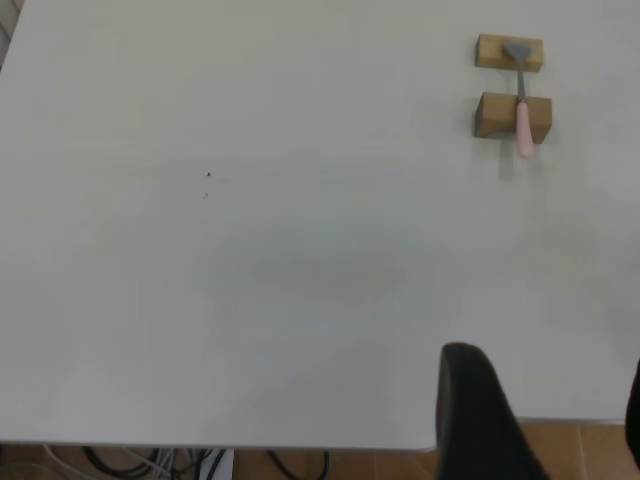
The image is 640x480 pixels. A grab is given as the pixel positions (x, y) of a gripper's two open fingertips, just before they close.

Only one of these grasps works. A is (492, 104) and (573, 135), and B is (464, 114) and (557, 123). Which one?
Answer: B

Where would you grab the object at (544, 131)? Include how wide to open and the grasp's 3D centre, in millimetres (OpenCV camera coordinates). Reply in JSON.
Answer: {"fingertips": [[462, 121], [544, 152]], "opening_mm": 77, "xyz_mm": [161, -101, 561]}

